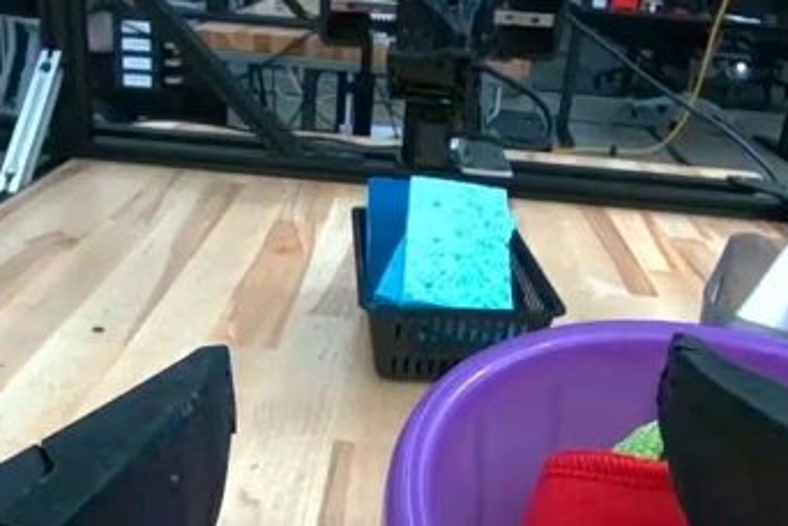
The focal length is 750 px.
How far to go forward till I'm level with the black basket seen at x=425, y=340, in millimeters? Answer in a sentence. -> The approach-axis offset between the TCP and the black basket seen at x=425, y=340 is 281 millimeters.
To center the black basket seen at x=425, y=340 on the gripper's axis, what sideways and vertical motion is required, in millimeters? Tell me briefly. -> The gripper should go 10 millimeters right and 135 millimeters down.
